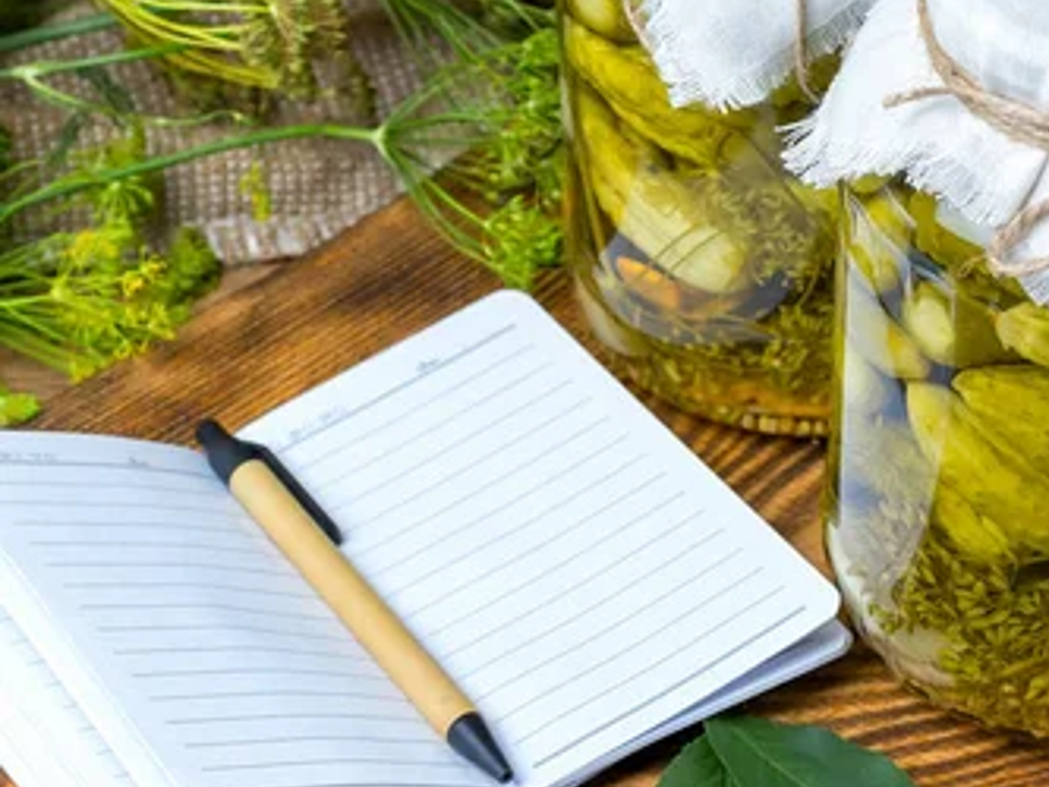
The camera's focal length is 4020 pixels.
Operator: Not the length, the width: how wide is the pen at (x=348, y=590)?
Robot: 1.0 cm
